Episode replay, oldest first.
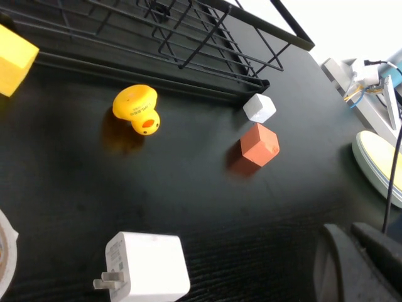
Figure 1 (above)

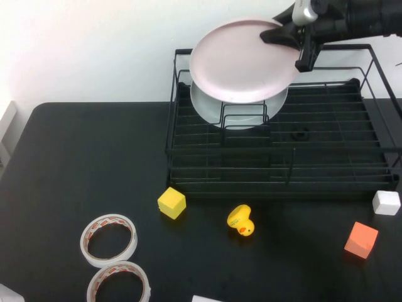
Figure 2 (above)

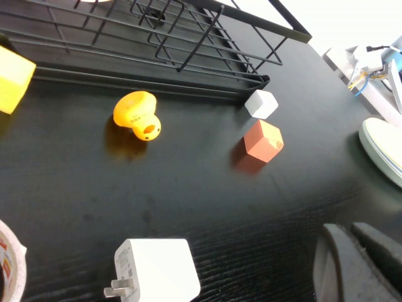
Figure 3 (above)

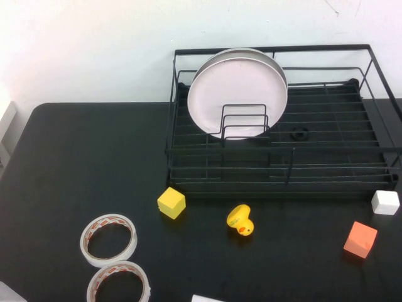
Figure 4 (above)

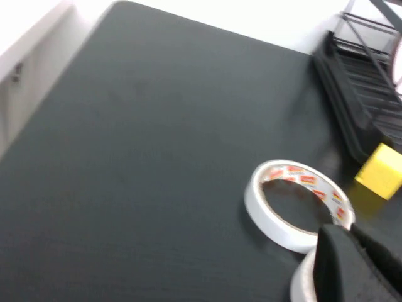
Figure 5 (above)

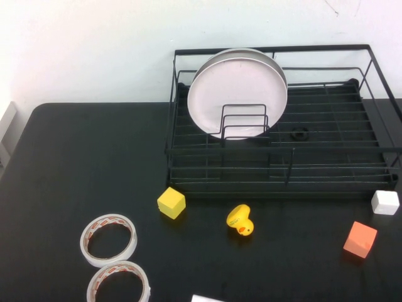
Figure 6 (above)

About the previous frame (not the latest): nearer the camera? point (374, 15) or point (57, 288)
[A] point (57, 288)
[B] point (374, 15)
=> [A]
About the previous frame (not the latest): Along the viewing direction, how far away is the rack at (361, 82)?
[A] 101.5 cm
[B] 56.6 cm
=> [B]
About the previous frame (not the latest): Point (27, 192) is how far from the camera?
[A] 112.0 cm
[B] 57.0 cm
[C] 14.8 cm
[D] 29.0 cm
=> [D]
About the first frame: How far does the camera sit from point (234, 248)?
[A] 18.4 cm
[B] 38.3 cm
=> [B]
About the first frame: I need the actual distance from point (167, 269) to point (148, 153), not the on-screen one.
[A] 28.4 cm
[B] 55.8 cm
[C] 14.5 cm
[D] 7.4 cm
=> [C]
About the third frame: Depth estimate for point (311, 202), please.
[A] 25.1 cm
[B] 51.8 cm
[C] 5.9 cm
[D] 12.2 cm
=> [B]
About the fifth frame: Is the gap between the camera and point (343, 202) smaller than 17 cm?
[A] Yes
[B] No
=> [B]
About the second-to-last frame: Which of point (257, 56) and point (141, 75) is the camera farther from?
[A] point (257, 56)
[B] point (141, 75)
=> [A]
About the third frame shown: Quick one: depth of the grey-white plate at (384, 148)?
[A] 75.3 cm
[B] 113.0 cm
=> [A]
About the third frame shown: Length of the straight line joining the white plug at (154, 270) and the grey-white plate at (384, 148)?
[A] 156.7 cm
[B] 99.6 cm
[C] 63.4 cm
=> [C]
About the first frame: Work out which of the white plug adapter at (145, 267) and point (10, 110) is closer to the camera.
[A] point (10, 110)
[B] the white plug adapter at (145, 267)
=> [B]
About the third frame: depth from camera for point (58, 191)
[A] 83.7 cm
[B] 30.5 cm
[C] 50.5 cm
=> [B]
